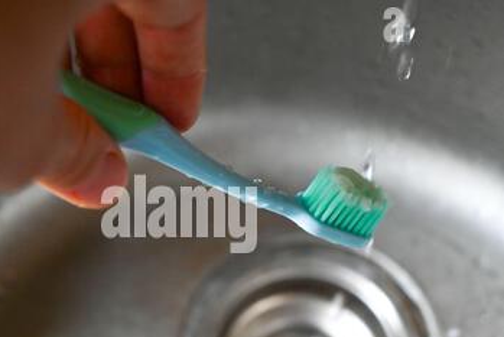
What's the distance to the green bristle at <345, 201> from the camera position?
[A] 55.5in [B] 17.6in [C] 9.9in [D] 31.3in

[B] 17.6in

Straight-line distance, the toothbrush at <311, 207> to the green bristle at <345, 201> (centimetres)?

1.3cm.

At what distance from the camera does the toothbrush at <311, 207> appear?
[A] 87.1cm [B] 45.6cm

[B] 45.6cm

